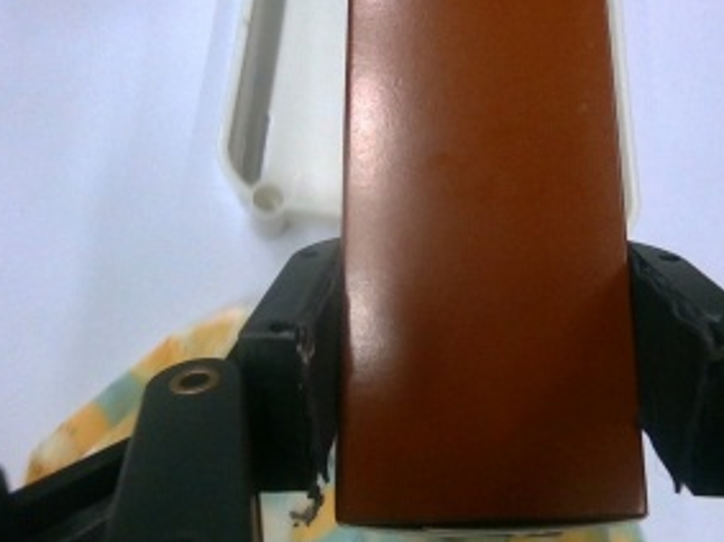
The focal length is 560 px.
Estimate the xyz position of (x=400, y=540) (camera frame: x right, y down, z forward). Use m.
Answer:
(0.018, 0.122, 0.253)

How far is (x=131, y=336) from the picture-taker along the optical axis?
259mm

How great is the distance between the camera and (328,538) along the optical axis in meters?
0.251

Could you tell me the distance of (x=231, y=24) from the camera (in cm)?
30.0

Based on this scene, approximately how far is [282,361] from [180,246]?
0.219 metres

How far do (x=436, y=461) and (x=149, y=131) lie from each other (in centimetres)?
25.3

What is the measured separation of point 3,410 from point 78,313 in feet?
0.152

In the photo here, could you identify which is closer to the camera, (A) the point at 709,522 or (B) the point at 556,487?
(B) the point at 556,487

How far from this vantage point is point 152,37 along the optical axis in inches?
11.51

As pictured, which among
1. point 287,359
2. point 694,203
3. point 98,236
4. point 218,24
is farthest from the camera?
point 694,203

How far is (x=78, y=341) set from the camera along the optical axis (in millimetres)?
255

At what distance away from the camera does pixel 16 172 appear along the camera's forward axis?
10.53 inches

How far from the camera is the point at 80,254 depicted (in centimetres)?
26.4

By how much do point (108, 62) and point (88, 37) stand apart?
0.055ft

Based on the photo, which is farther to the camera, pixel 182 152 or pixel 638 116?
pixel 638 116

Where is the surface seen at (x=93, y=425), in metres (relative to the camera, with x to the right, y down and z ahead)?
(-0.106, 0.062, 0.237)

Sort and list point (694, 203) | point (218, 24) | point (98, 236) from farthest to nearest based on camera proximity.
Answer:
point (694, 203) → point (218, 24) → point (98, 236)

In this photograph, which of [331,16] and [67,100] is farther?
[331,16]

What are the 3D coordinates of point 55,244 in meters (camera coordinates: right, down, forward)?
(-0.135, -0.012, 0.263)

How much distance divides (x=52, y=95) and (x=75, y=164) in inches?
1.44

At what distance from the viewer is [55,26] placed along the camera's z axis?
0.936 ft

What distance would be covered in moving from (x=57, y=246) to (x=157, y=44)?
0.112 m

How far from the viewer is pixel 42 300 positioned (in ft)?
0.843
